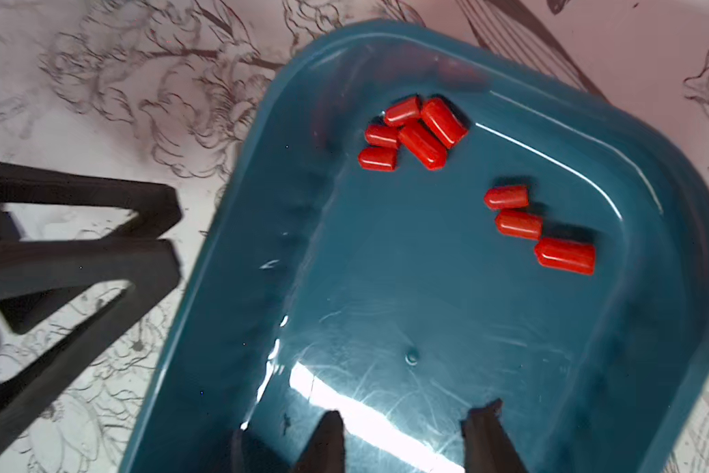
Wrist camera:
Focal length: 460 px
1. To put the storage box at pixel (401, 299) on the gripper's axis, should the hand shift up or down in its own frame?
down
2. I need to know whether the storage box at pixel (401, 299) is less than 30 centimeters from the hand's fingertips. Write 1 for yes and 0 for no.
1
